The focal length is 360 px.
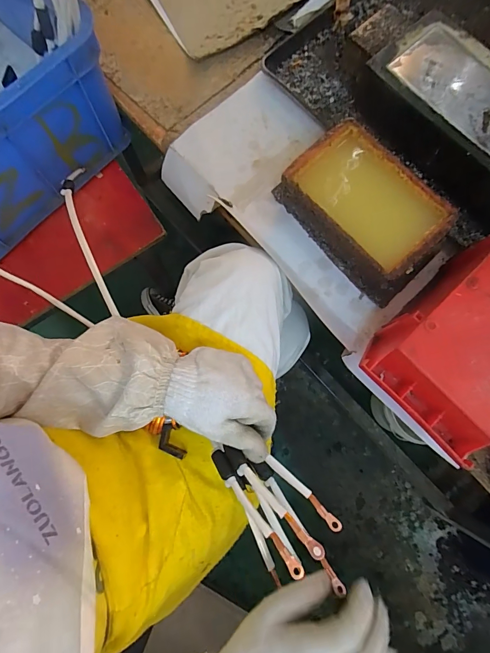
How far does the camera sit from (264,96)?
1.827 ft

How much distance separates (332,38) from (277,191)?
0.966 ft

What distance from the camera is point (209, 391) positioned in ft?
1.093

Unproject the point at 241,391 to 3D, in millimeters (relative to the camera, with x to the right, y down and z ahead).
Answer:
(-4, 64, 346)

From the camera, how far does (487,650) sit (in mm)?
1083

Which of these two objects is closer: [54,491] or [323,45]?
[54,491]

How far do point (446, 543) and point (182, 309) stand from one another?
1.237m

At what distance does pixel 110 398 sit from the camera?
0.326 meters

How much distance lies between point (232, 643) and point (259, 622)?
2.9cm

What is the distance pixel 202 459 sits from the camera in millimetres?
401

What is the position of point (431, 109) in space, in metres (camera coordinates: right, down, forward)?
(0.243, -0.283, 0.464)

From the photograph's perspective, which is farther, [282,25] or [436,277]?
[282,25]

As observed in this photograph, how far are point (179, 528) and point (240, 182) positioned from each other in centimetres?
46.0

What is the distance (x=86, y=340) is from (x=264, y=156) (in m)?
0.384

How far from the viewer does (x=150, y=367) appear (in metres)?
0.324

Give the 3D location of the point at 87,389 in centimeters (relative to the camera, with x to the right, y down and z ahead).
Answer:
(-14.6, 5.8, 33.0)

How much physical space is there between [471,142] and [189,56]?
18.41 inches

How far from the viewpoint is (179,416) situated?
1.093ft

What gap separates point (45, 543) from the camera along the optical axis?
0.224 metres

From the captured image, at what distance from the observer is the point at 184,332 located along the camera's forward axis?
0.430m

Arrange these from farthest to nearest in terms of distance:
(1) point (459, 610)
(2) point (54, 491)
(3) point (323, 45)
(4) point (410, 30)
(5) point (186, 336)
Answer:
(1) point (459, 610), (3) point (323, 45), (4) point (410, 30), (5) point (186, 336), (2) point (54, 491)

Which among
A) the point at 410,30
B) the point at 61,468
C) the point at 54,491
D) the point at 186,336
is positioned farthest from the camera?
the point at 410,30

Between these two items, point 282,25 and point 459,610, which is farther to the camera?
point 459,610
